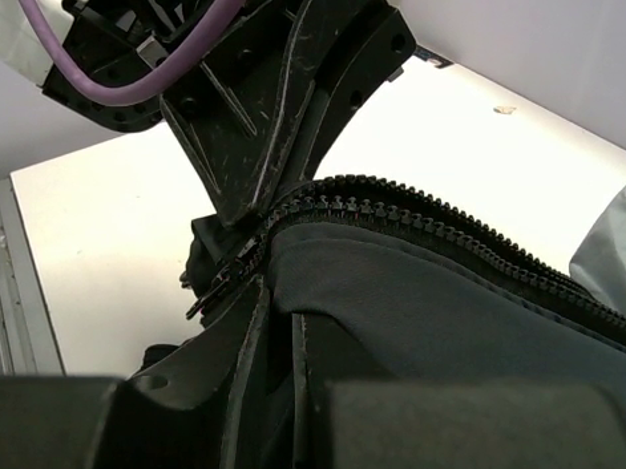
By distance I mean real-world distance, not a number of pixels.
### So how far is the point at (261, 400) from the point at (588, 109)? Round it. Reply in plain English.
The distance is about 73 cm.

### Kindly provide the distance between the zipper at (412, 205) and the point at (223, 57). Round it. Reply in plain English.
Close to 11 cm.

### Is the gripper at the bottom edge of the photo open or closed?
Nearly closed

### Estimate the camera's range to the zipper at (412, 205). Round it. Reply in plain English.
The zipper at (412, 205) sits about 13 cm away.

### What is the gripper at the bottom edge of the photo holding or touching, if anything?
Dark fabric beside a zipper

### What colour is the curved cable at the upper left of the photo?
The curved cable is purple.

